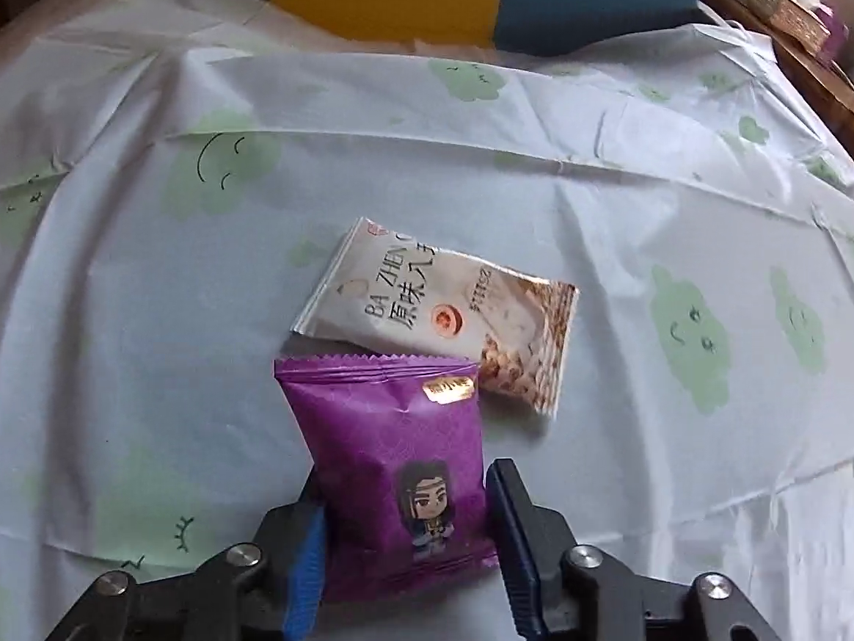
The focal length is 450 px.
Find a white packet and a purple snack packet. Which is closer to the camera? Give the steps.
White packet: at (392, 292), depth ~ 14.1 cm
Purple snack packet: at (388, 428), depth ~ 9.5 cm
Comparison: 9.5 < 14.1
Closer: purple snack packet
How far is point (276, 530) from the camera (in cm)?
8.7
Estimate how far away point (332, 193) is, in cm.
16.9
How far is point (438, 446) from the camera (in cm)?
9.9
